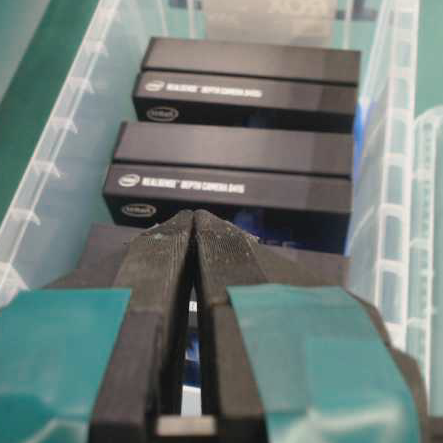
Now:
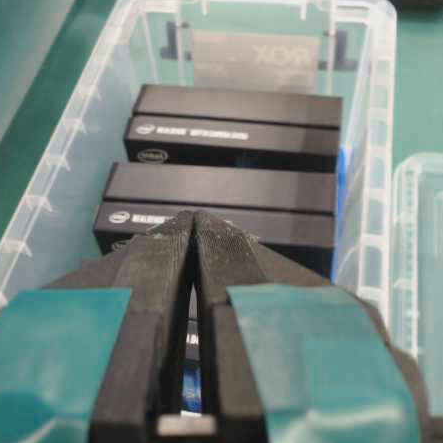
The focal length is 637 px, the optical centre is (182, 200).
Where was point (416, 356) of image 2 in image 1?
[429, 319]
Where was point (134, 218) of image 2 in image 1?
[144, 181]
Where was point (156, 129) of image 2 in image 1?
[166, 86]
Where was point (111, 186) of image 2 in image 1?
[120, 148]
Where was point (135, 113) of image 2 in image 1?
[143, 69]
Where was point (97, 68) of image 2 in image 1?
[104, 22]
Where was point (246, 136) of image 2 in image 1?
[260, 94]
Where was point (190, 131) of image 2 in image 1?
[201, 88]
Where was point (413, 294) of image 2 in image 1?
[429, 254]
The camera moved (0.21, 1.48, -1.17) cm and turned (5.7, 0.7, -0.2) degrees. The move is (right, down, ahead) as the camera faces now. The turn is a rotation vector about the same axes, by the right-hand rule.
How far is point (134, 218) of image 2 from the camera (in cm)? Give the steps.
Match in image 1: (144, 181)
Lens distortion: small
With the camera's turn undone = (144, 181) rotated by (-5.7, -0.7, 0.2) degrees = (136, 244)
Parallax in y = 244 - 218 = 26 px
Pixels from centre = 244 - 200 = 44 px
Depth = (focal length · move down - pixels from centre · move ahead) / parallax = (637 · 1.48 - 44 · (-1.17)) / 26 = (942.76 - (-51.48)) / 26 = 994.24 / 26 = 38.2 cm
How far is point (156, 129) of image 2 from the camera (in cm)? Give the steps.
Match in image 1: (166, 86)
Lens distortion: small
With the camera's turn undone = (166, 86) rotated by (-5.7, -0.7, 0.2) degrees = (159, 150)
Parallax in y = 150 - 129 = 21 px
Pixels from centre = 150 - 200 = -50 px
Depth = (focal length · move down - pixels from centre · move ahead) / parallax = (637 · 1.48 - (-50) · (-1.17)) / 21 = (942.76 - 58.5) / 21 = 884.26 / 21 = 42.1 cm
